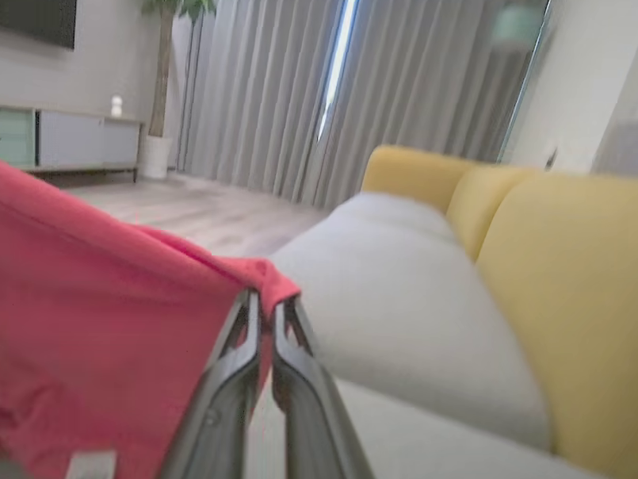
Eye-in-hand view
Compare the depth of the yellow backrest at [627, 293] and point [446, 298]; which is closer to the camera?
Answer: The yellow backrest at [627, 293]
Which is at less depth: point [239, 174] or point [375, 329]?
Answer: Point [375, 329]
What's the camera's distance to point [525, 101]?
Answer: 3.05 m
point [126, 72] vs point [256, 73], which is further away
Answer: Point [256, 73]
